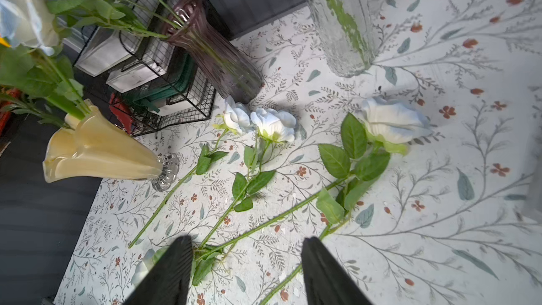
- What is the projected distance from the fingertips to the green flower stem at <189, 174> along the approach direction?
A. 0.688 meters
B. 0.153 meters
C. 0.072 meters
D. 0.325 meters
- D.
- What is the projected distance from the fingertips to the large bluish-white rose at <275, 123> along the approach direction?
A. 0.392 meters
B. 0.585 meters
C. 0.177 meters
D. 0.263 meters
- D.
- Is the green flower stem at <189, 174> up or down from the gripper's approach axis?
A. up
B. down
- B.
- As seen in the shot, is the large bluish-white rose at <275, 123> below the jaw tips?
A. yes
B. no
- B.
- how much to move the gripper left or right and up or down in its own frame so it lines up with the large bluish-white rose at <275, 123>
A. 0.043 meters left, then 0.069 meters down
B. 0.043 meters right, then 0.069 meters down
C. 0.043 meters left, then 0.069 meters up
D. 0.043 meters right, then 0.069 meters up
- B.
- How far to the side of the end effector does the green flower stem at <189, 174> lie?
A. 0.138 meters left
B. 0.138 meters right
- A.
